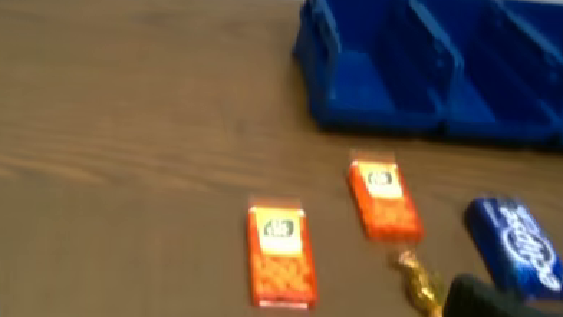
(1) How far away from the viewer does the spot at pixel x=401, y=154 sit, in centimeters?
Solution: Roughly 41.2 cm
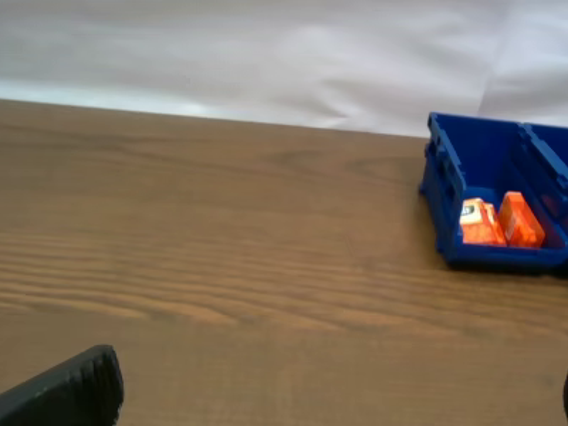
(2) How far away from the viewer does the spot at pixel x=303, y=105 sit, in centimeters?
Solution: Roughly 60.1 cm
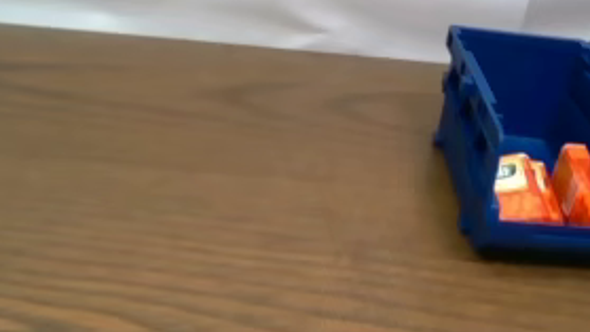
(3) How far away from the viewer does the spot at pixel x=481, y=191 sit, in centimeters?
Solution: Roughly 37.7 cm
